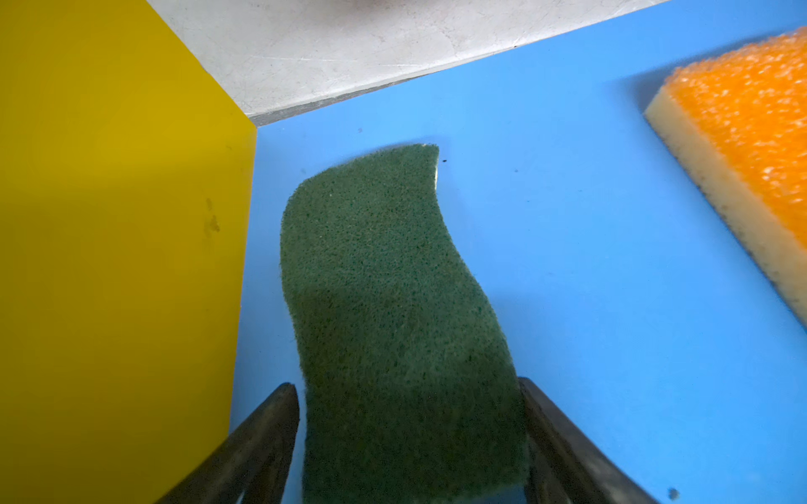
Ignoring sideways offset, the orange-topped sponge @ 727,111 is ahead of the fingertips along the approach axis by 5 cm.
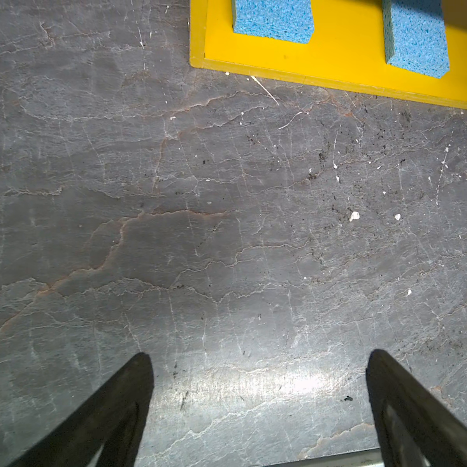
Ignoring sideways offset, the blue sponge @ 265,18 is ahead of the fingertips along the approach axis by 23 cm.
